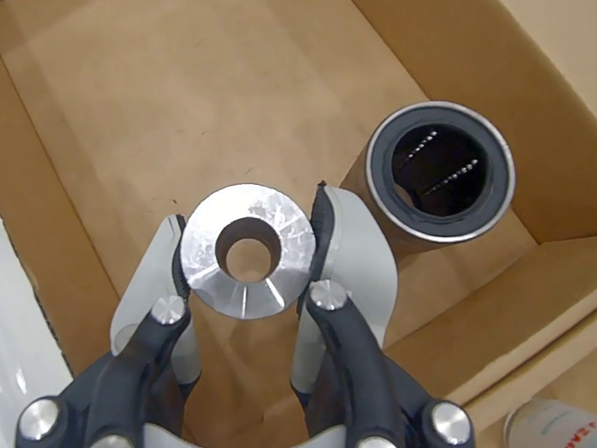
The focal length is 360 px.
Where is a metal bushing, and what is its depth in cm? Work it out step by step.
Location: (237, 213)
Opposite edges: (233, 317), (259, 184)
Size in pixels = √((259 - 233)² + (317 - 184)²) = 136 px
Real size ≈ 4.0 cm
Depth = focal length · real size / size in pixels = 360 · 4.0 / 136 = 10.6 cm
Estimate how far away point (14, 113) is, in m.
0.20
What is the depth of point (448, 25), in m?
0.16
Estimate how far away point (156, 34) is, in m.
0.22
